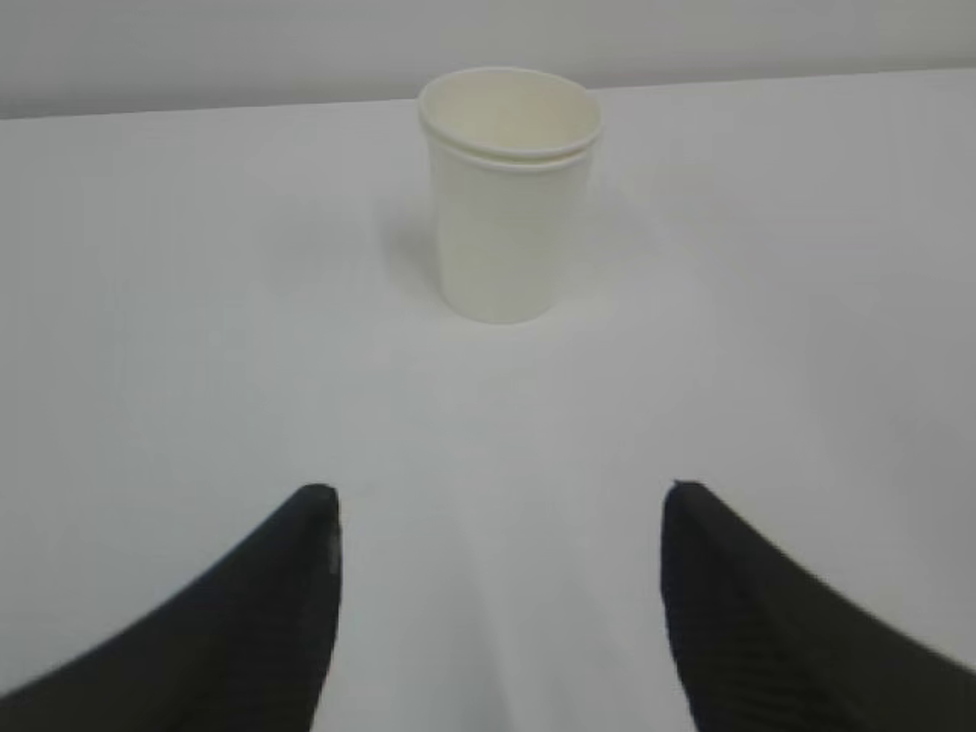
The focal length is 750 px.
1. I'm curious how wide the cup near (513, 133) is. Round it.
about 2 in
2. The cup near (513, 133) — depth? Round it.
about 13 in
